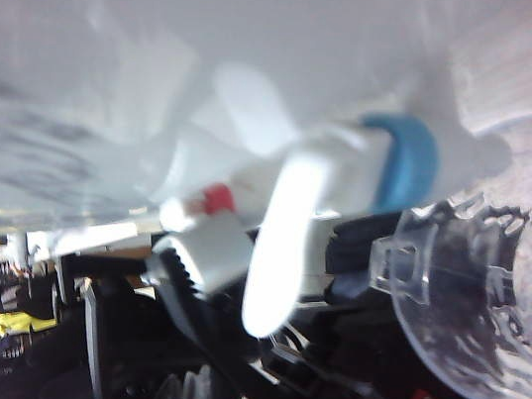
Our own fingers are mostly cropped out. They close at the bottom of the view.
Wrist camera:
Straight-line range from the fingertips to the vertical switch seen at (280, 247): 4cm.
